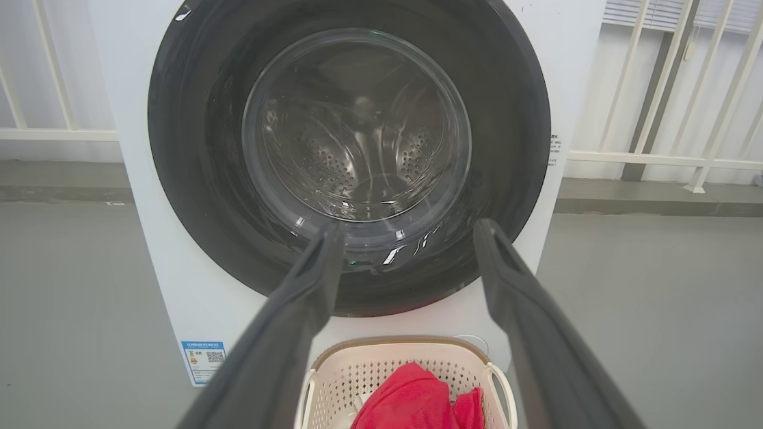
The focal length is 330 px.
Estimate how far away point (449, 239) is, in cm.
50.4
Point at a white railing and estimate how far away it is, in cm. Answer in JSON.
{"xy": [707, 161], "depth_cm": 153.7}
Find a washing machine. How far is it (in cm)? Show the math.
Pixel: (346, 72)
Endpoints: (125, 161), (565, 161)
Size in pixels = 565 - 125 = 440 px
Actual size ≈ 62.0 cm
Distance from the camera = focal length × actual size / size in pixels = 330 × 62.0 / 440 = 46.5 cm
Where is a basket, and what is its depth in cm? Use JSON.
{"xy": [352, 368], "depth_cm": 59.3}
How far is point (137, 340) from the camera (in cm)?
72.8
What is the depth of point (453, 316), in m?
0.601
